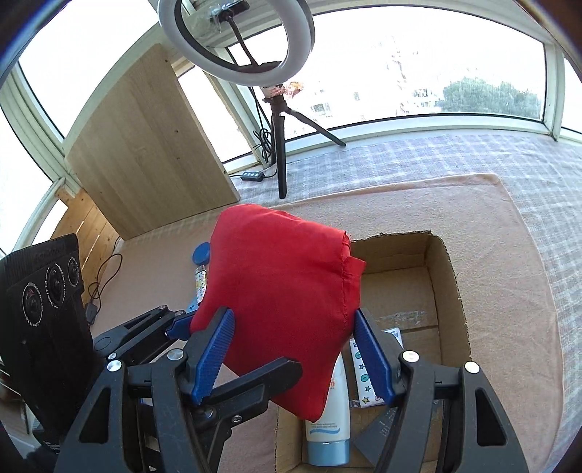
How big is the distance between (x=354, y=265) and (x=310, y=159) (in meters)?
0.42

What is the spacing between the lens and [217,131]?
495 millimetres

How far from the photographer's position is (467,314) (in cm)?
19.7

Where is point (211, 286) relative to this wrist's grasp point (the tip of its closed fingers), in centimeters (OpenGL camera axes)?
(-5.0, 1.6, -0.1)

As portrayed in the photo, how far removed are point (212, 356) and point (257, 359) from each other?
0.125 feet

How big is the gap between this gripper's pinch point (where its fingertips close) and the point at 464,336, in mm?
154

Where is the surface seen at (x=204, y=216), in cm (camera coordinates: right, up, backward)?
(-20.7, 8.7, -50.4)

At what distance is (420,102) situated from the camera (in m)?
0.38

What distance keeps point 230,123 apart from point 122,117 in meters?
0.28

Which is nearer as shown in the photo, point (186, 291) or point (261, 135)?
point (186, 291)

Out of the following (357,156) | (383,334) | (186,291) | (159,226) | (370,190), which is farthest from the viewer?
(159,226)

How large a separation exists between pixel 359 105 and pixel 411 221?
320 mm

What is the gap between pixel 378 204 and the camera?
33.3 cm

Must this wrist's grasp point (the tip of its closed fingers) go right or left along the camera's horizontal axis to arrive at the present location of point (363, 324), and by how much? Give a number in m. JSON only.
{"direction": "right", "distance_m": 0.032}

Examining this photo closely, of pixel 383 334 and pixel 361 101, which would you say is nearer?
pixel 383 334

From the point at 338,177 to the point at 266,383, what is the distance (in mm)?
390

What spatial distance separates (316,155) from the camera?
1.558 feet

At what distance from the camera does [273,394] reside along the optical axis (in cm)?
8.7

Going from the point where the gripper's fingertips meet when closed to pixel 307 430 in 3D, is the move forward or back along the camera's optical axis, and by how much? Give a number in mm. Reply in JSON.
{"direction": "forward", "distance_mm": 45}

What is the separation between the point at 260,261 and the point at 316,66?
47.9 cm

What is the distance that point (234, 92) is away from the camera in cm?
36.9

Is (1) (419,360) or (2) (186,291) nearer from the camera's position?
(1) (419,360)

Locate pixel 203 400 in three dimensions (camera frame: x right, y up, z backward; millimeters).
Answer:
(-34, -57, -68)

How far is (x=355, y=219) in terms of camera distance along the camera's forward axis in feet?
1.10

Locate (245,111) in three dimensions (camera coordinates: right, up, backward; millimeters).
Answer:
(-100, 304, -408)

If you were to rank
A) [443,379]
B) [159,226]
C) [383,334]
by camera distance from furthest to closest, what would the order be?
[159,226], [383,334], [443,379]

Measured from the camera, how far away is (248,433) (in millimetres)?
213
